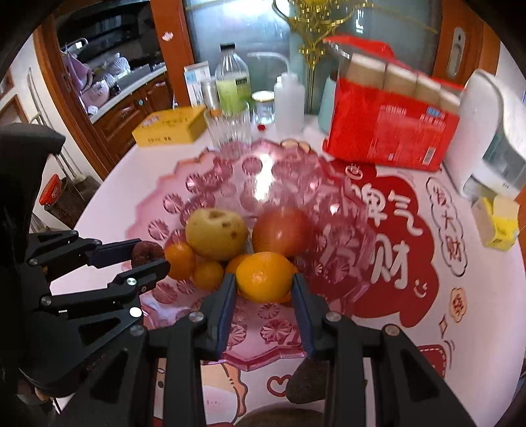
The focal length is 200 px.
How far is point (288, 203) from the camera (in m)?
0.274
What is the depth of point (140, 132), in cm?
38.6
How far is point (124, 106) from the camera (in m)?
0.905
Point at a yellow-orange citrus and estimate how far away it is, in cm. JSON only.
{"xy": [263, 275], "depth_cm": 10.8}
